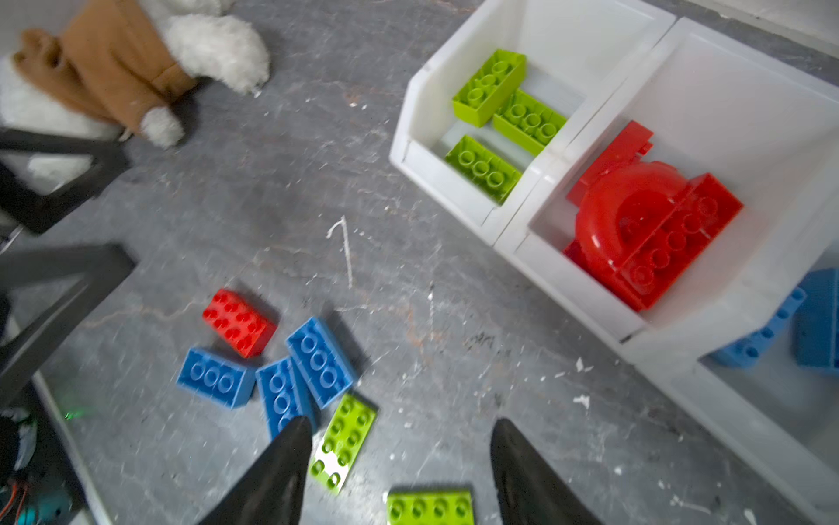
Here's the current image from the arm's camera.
Question: Is it accurate to tell a viewer of this photo that the lime green lego at pixel [502, 71] sits on the right side of the red studded plastic brick at pixel [234, 320]?
Answer: yes

Question: Suppose the camera faces due south. Is the red studded plastic brick at pixel [234, 320] on the west or east side of the lime green lego at pixel [502, 71]?
Answer: east

Question: If I rotate the picture 270 degrees clockwise, is the gripper above or below the pale blue lego at pixel [324, 367]?
Answer: above

Question: Would pulling the lime green brick at pixel [525, 121] toward the pale blue lego at pixel [324, 367] mean dragging it to the right in the image?
Answer: no

Question: Is the lime green brick at pixel [525, 121] inside a full-height crop that spans from the image's left edge to the gripper?
Answer: no

